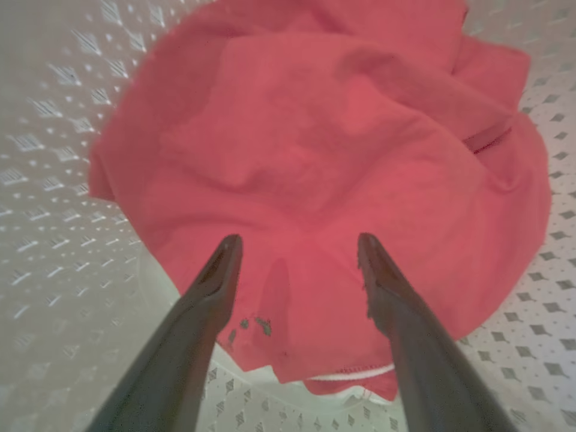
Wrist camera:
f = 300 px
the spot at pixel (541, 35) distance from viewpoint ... 11.6 cm
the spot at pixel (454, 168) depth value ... 13.0 cm
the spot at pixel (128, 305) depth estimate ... 15.0 cm
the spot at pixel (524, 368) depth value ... 13.2 cm
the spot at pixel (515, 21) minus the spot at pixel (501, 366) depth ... -2.4 cm
